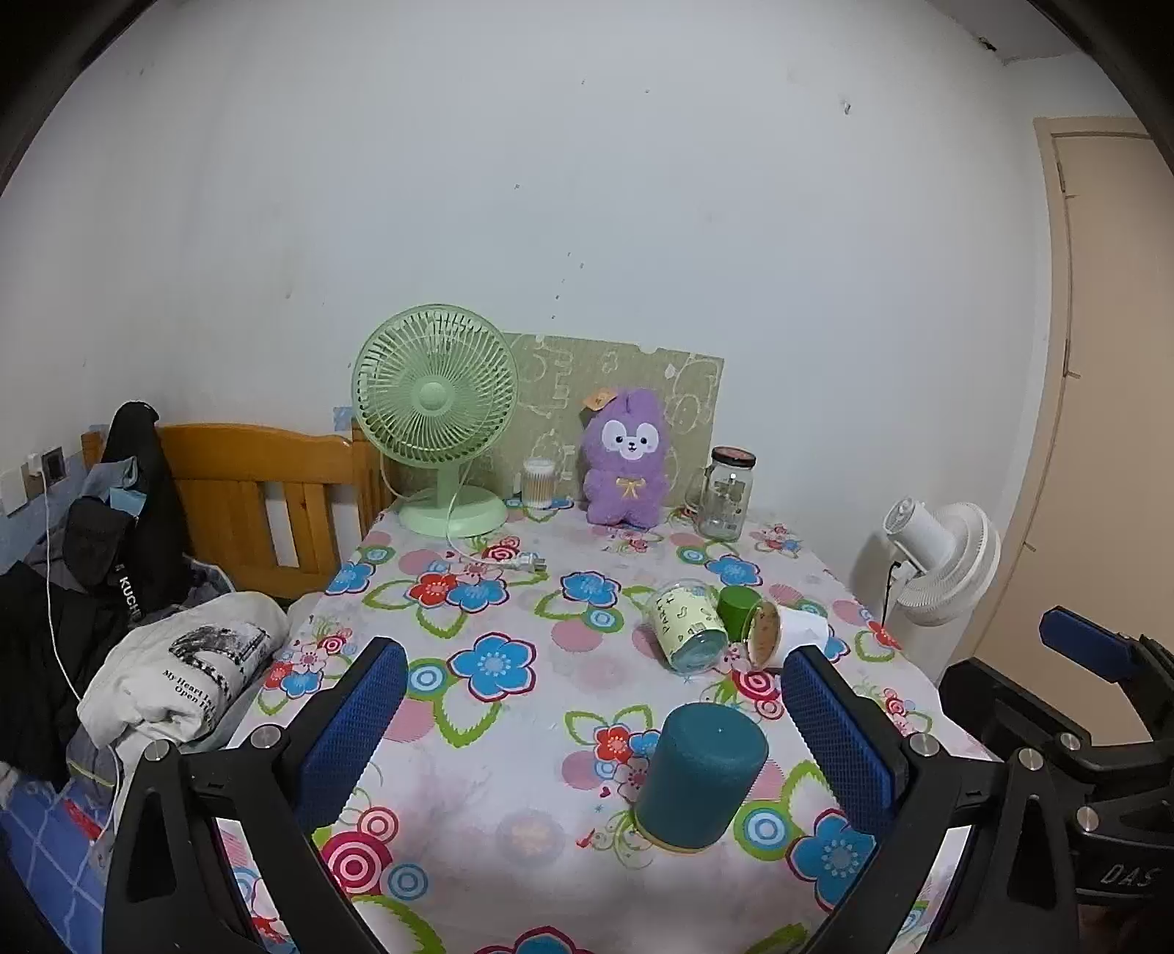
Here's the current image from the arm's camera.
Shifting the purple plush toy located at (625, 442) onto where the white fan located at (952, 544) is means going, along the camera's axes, 699mm to the right, 179mm down and 10mm forward.
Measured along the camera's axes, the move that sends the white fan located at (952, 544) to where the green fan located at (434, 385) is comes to 944mm to the left, 221mm up and 209mm back.
